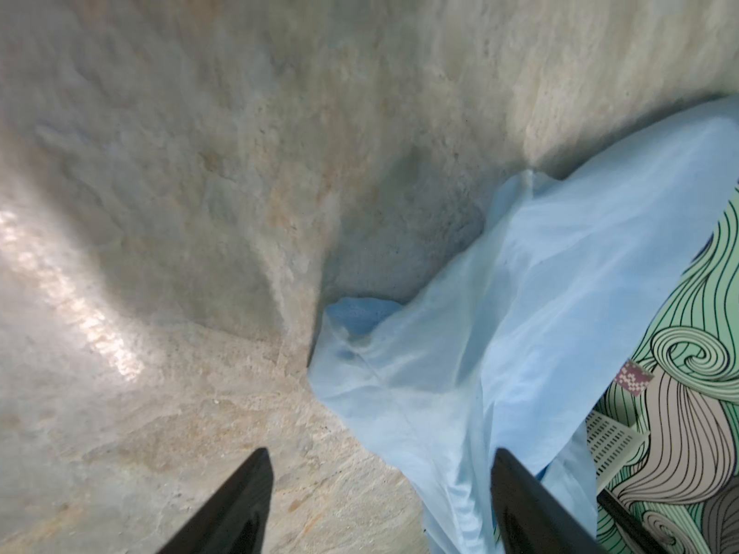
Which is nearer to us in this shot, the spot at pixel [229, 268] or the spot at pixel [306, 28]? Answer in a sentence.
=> The spot at pixel [306, 28] is nearer the lens.
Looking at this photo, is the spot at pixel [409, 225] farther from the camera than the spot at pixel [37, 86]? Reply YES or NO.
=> YES
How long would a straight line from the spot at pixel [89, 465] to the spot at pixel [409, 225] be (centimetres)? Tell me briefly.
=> Straight line: 14.3 cm.
